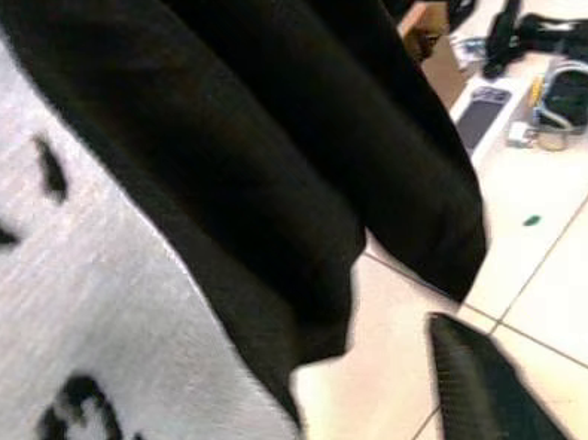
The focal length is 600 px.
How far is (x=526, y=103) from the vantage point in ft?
3.488

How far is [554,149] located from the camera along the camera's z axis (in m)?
1.022

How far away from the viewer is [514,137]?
105.9 centimetres

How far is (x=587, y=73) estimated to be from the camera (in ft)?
3.321

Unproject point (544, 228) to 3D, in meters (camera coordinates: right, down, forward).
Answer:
(0.402, 0.013, 0.952)

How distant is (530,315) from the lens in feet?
2.901

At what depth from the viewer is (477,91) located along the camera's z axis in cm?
110.7

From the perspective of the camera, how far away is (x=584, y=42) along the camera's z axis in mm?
1065

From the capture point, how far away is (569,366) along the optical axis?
818 millimetres

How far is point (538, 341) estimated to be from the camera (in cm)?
85.8
